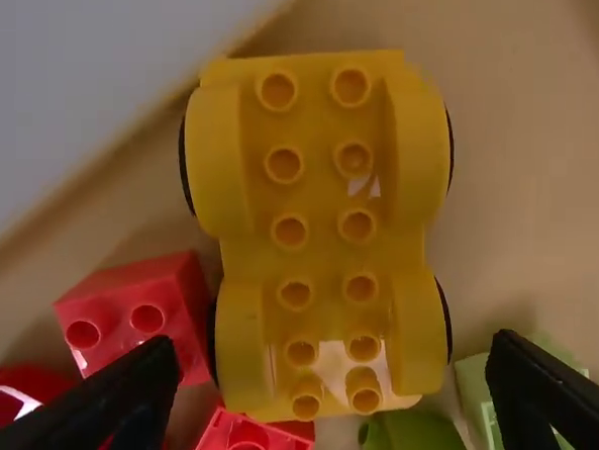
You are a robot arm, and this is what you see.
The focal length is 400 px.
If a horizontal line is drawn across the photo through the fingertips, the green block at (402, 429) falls below it.
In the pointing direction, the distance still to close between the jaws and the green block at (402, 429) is 1.2 centimeters.
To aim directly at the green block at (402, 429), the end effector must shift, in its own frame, down.
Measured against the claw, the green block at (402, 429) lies right.
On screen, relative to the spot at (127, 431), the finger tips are higher.
